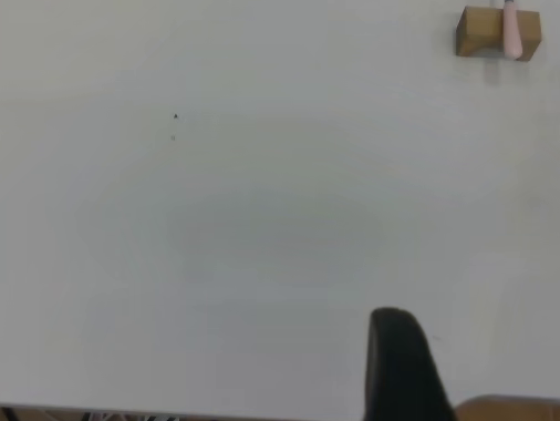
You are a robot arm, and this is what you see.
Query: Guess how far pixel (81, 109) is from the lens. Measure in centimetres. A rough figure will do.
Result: 58
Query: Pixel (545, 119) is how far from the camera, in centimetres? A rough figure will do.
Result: 57
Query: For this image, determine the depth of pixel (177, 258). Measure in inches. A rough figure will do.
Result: 20
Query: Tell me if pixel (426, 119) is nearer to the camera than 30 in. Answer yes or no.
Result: yes
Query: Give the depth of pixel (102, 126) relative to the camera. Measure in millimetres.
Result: 568
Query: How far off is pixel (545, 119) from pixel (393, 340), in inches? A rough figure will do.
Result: 20
